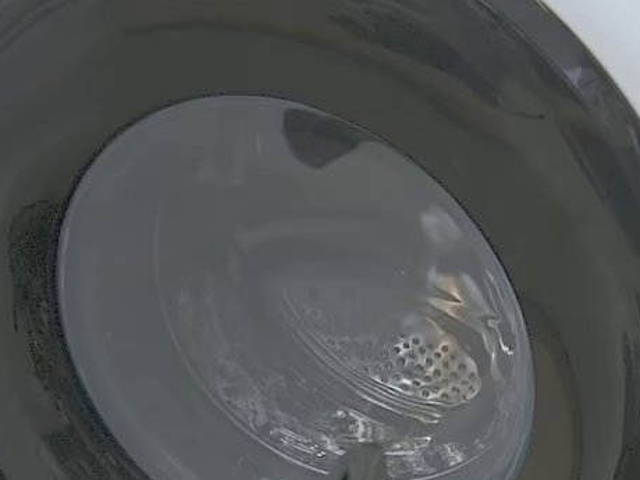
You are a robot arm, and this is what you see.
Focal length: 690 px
camera depth of the spot at pixel 541,452 (centimeters) = 34.5
the spot at pixel 244,468 camera depth (centimeters) = 47.7
the spot at pixel 632,433 distance to camera (centimeters) = 31.2
z offset the spot at pixel 361,233 from the spot at pixel 637,383 (centimeters) = 9.4
range to the spot at pixel 457,11 (centimeters) = 29.4
